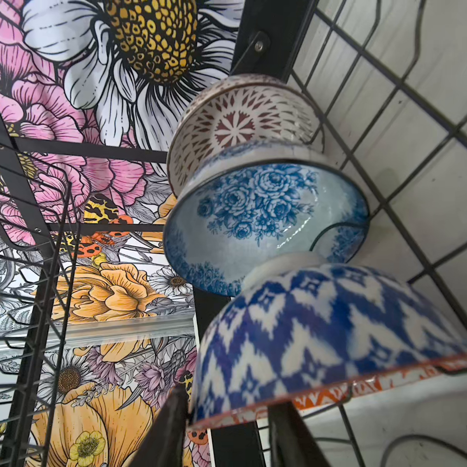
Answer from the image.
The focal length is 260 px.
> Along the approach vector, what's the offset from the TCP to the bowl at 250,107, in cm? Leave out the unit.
16.4
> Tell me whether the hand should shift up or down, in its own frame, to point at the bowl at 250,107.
up
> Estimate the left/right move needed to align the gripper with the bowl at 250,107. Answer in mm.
22 to the right
